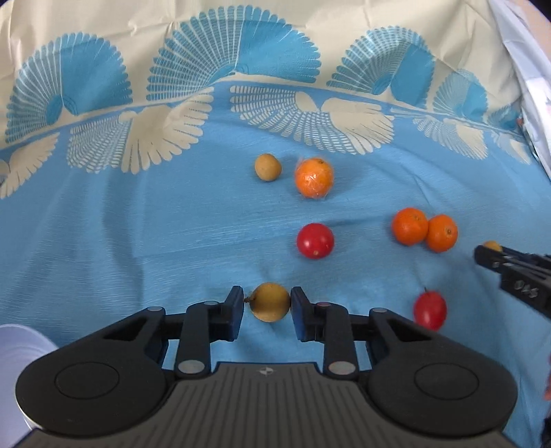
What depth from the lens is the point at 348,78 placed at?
341mm

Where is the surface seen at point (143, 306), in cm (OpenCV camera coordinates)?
(-9.4, 5.6, 17.1)

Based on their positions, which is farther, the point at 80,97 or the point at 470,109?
the point at 470,109

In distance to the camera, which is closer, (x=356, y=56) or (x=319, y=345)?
(x=319, y=345)

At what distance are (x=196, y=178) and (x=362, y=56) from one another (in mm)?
313

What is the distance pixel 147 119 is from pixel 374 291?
1.137 feet

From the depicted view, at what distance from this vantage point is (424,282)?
0.196m

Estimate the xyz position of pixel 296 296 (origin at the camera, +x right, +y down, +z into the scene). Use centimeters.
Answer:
(1.4, 3.4, 12.9)

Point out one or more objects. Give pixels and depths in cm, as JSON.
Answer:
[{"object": "small tan-yellow fruit", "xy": [269, 302], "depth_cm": 14.0}, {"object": "tan fruit", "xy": [268, 166], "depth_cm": 24.8}, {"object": "red tomato", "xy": [315, 240], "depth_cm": 19.6}]

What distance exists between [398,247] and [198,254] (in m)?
0.180

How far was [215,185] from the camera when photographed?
0.251 m

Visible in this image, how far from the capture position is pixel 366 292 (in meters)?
0.189

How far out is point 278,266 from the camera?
0.199 metres

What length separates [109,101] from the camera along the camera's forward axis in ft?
1.015

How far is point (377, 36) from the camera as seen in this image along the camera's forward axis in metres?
0.298

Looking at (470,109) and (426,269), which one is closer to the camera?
(426,269)

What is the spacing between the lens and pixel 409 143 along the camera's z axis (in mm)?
335

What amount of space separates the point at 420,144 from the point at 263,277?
333 millimetres
